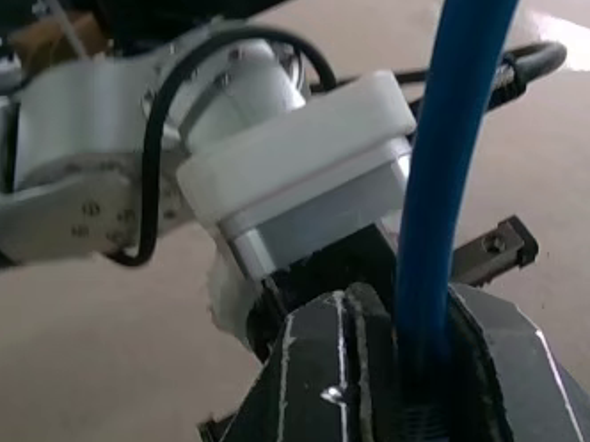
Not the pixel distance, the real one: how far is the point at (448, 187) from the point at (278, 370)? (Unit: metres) It's about 0.025 meters.
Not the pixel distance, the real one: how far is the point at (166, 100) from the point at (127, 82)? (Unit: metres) It's about 0.024 meters.
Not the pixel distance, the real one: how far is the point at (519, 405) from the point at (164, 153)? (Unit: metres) It's about 0.170 meters.
